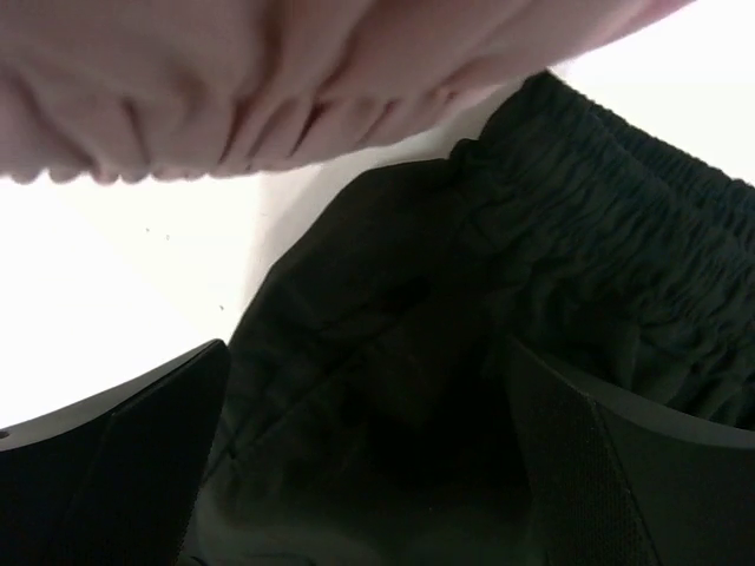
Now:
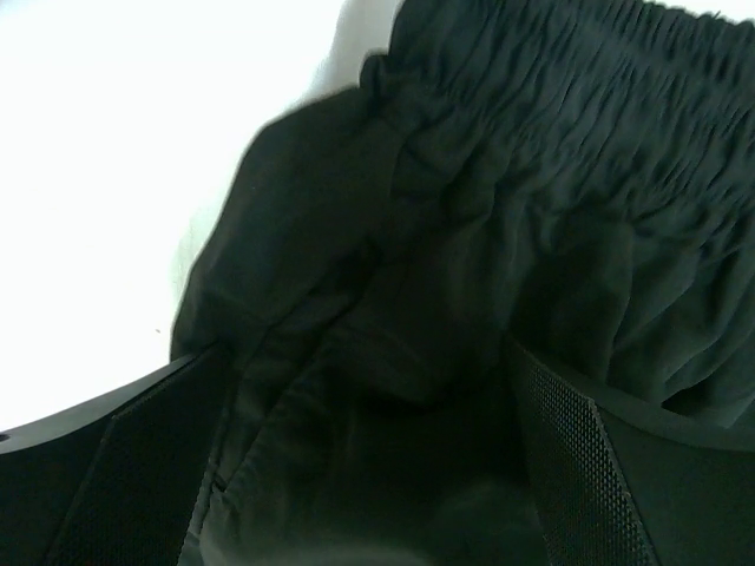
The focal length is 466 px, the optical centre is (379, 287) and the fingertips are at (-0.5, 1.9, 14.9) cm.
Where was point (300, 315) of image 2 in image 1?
[344, 326]
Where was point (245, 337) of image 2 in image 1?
[294, 335]
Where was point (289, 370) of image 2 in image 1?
[318, 373]
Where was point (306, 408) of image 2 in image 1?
[319, 412]
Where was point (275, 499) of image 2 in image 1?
[272, 479]
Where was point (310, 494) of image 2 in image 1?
[298, 487]
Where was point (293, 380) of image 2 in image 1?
[319, 383]
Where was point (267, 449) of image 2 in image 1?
[278, 436]
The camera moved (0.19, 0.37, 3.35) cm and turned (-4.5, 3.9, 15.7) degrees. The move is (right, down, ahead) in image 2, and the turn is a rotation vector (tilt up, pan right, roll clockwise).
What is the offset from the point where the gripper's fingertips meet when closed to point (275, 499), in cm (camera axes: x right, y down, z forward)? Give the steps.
Match in image 1: (272, 479)
Lens distortion: small
With the camera's turn undone = (272, 479) rotated by (4.5, -3.9, -15.7) degrees = (293, 466)
Parallax in y = 466 − 499 = -33 px
Pixels from centre = 466 − 287 = 179 px
Depth = (focal length × move down − pixels from centre × move ahead) ÷ parallax = (466 × 0.37 − 179 × 3.35) ÷ (-33) = (172.42 − 599.65) ÷ (-33) = -427.23 ÷ (-33) = 12.9 cm
Right of the camera = (x − centre x) × depth ÷ focal length = (275 − 379) × 12.9 ÷ 466 = -2.9 cm
Down from the camera = (y − centre y) × depth ÷ focal length = (499 − 287) × 12.9 ÷ 466 = 5.9 cm
Offset = (right, down, depth) − fingertips = (-2.9, 5.9, 12.9) − (-0.5, 1.9, 14.9) = (-2.4, 4.0, -2.0) cm
Would closing now pinch that exact spot? maybe
